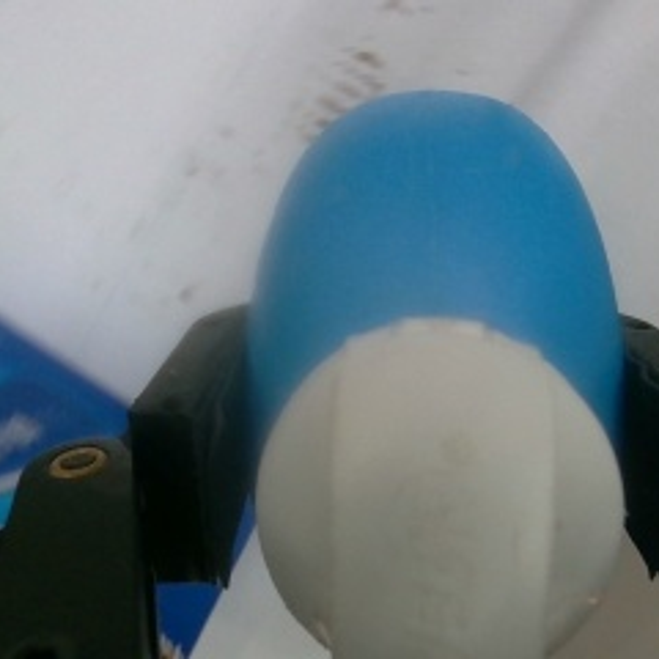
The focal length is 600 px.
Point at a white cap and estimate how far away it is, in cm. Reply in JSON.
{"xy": [440, 492], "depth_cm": 6.0}
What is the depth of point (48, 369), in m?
0.362
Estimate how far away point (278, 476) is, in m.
0.068
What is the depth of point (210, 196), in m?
0.366
